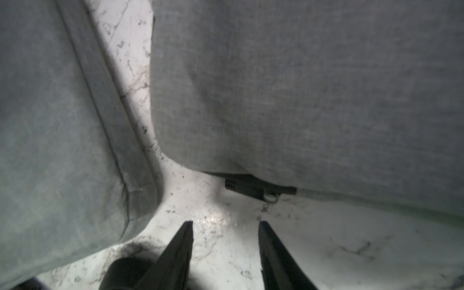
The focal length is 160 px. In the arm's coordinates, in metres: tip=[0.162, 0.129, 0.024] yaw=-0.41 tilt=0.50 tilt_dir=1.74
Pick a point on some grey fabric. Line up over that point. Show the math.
Grey fabric: pixel (310, 95)
Where the gripper would land: (237, 219)
Gap right in the image ≈ 0.041 m
Gap up in the image ≈ 0.072 m
Image right, in the arm's axes = (cos(yaw), sin(yaw)) = (cos(-0.41), sin(-0.41)) = (0.917, -0.399)
Image up, in the arm's axes = (-sin(yaw), cos(yaw)) = (0.399, 0.917)
Move = gap right · image right + gap up · image up = 0.041 · (0.917, -0.399) + 0.072 · (0.399, 0.917) = (0.066, 0.050) m
Goal = tip + move = (0.162, 0.129) + (0.066, 0.050) = (0.228, 0.179) m
Length of the move = √(0.066² + 0.050²) = 0.083 m
Already lined up (within 0.02 m)? 0.083 ≥ 0.02, so no
